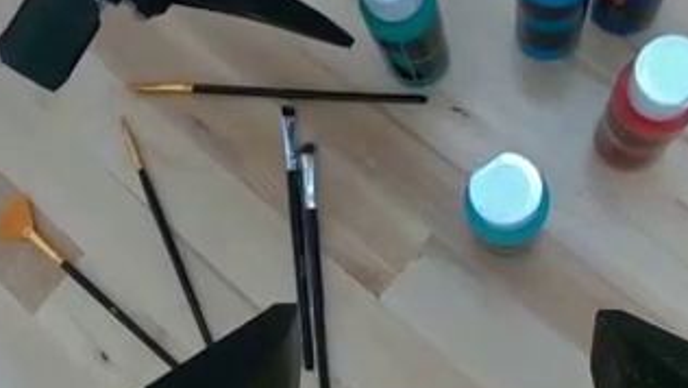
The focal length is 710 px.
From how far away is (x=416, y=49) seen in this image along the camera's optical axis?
0.325m

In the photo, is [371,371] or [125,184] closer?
[371,371]

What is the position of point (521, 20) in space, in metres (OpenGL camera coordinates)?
(0.085, 0.082, -0.333)

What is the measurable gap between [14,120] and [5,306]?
0.359ft

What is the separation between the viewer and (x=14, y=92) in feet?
1.428

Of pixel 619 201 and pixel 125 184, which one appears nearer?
pixel 619 201

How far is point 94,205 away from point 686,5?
337 millimetres

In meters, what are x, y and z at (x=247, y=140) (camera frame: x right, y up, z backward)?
(-0.053, 0.029, -0.393)

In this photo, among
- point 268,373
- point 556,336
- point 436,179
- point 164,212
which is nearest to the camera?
point 268,373

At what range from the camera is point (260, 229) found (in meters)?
0.382

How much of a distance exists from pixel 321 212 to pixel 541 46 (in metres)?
0.141

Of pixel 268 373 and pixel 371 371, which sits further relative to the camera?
pixel 371 371

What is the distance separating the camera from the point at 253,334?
0.093m

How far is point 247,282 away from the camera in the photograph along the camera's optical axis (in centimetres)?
37.9

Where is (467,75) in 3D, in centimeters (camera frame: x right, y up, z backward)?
(6.5, 6.2, -37.1)

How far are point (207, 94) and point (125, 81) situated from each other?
0.053m

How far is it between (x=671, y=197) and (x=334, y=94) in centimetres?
18.0

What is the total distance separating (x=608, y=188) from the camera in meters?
0.343

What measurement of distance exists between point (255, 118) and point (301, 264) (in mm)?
87

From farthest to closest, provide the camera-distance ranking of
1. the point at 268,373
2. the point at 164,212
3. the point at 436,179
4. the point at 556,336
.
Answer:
1. the point at 164,212
2. the point at 436,179
3. the point at 556,336
4. the point at 268,373

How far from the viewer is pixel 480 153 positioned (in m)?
0.361

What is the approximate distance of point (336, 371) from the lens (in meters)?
0.359

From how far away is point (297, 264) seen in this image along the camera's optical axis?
0.369 m
